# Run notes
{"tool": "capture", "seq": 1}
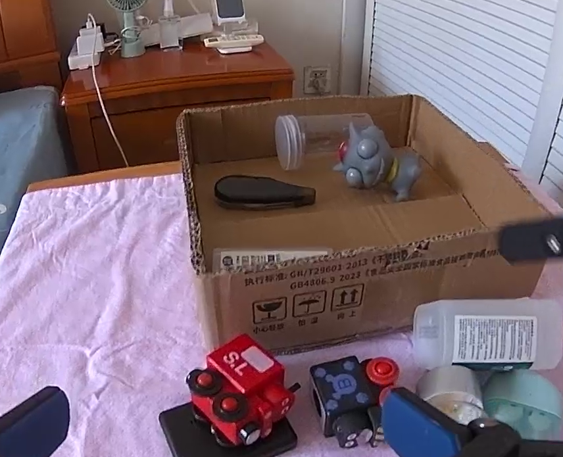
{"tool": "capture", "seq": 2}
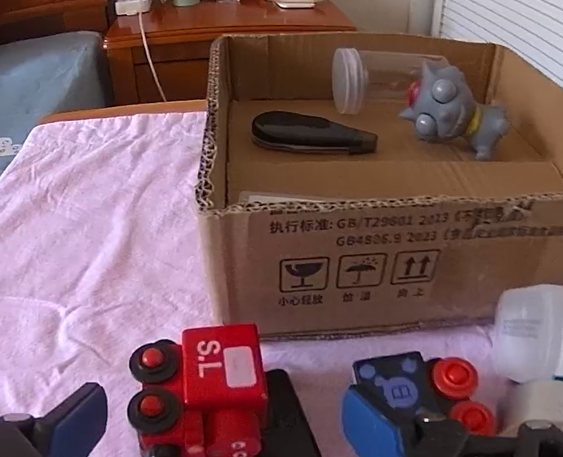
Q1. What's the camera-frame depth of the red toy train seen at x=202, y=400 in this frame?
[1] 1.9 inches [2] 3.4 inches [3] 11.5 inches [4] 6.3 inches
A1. 4

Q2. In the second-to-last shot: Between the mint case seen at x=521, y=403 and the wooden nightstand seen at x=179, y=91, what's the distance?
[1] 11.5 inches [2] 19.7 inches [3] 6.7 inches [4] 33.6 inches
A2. 4

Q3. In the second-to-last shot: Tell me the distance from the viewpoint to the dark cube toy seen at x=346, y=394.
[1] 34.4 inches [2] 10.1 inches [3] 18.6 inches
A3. 2

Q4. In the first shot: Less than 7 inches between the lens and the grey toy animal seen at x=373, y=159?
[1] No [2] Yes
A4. 1

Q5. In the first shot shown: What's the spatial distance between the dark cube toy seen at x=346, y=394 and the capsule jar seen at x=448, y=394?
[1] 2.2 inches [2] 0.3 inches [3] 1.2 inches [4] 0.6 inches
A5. 1

